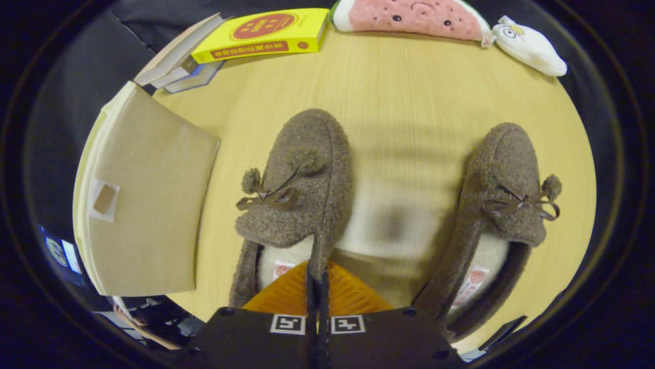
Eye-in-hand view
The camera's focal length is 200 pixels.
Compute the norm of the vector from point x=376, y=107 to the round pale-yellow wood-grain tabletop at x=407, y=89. 5.9 cm
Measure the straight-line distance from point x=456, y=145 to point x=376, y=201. 12.1 cm
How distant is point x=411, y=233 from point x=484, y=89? 26.7 cm
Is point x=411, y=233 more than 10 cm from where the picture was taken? yes
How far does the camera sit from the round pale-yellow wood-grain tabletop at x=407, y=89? 22.1 cm
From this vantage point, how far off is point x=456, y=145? 19.3 cm
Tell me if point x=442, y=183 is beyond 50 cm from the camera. no
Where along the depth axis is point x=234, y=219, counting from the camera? 22.6 cm
